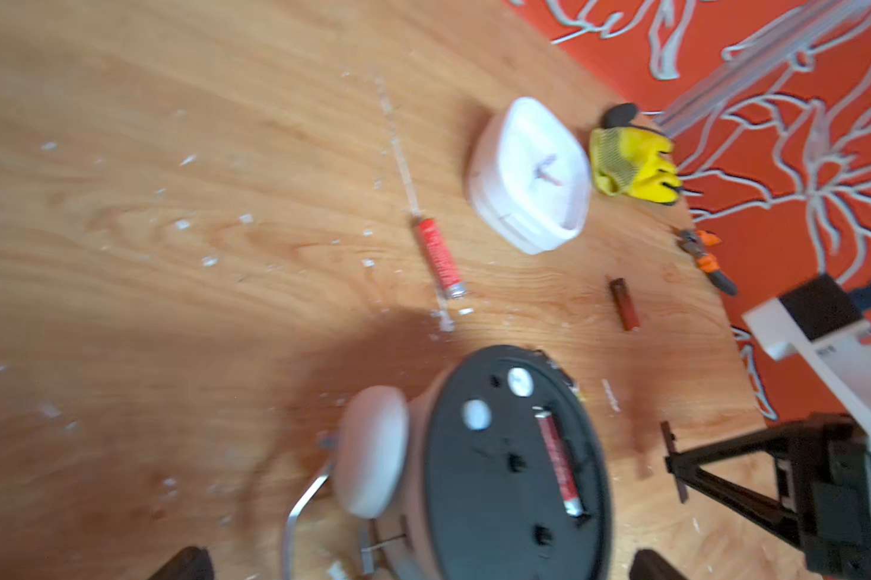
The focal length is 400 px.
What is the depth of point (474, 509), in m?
0.150
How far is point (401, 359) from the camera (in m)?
0.218
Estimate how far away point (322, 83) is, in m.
0.243
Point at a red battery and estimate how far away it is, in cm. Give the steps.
Pixel: (442, 260)
Opposite edges: (422, 219), (458, 298)
Apparent size = sqrt((458 - 422)^2 + (298 - 219)^2) = 87 px
Physical size ≈ 5.0 cm
Distance = focal length * physical size / apparent size = 400 * 5.0 / 87 = 23.0 cm
